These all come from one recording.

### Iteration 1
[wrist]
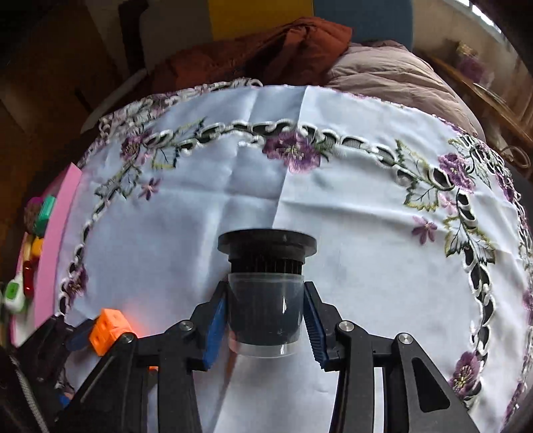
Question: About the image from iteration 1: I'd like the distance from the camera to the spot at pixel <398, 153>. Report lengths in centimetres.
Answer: 17.5 cm


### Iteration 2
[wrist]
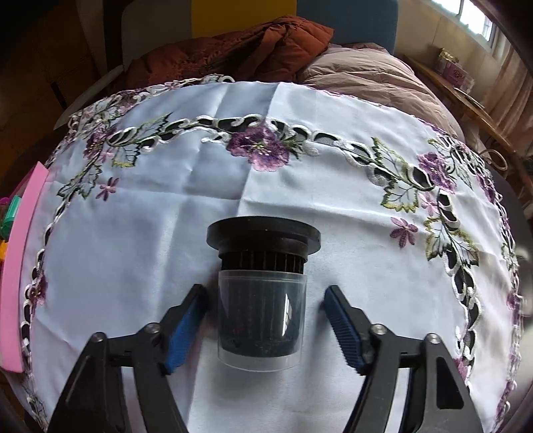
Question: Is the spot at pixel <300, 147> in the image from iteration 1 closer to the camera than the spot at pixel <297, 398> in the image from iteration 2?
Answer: No

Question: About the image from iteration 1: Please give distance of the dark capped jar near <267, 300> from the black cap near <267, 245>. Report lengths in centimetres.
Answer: 2.6 cm

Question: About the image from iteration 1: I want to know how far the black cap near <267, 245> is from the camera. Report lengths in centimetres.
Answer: 9.6 cm

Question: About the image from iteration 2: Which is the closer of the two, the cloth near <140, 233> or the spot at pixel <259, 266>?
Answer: The spot at pixel <259, 266>

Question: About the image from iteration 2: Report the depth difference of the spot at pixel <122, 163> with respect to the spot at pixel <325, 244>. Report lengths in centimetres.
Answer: 2.9 cm

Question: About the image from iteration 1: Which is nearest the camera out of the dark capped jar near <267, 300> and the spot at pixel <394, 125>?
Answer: The dark capped jar near <267, 300>

